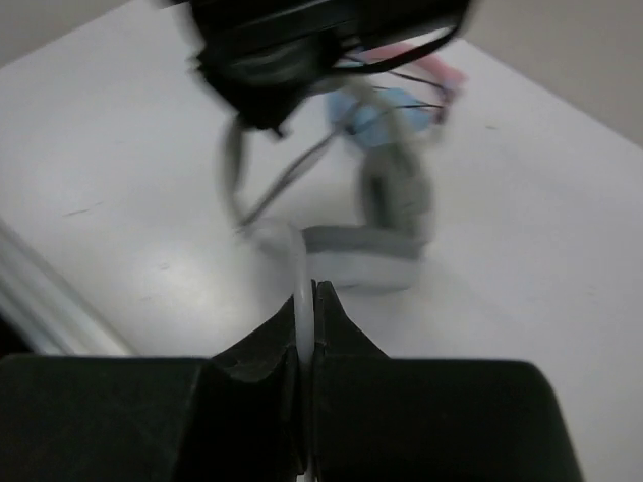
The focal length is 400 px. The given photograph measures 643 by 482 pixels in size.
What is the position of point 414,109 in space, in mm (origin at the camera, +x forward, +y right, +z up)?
(520, 122, 173)

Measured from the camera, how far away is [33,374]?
0.03m

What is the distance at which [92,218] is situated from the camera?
1.542 feet

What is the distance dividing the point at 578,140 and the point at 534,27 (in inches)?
7.30

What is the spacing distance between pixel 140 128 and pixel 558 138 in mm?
614

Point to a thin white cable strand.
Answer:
(300,272)

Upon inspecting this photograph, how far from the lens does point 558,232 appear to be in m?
0.53

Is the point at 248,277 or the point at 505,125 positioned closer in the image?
the point at 248,277

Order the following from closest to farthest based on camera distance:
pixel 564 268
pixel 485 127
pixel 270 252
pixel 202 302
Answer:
pixel 202 302 → pixel 270 252 → pixel 564 268 → pixel 485 127

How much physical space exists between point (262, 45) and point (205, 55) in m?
0.03

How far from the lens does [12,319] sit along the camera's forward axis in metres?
0.41

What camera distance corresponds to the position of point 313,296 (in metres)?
0.12

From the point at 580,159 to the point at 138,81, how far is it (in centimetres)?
66.4

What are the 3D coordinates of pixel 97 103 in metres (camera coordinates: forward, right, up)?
(0.541, -0.304, 0.187)

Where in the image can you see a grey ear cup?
(396,205)

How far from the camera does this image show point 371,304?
46.1cm

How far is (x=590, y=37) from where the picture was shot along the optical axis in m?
0.55

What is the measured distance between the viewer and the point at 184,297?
1.449 ft

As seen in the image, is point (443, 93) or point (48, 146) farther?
point (443, 93)
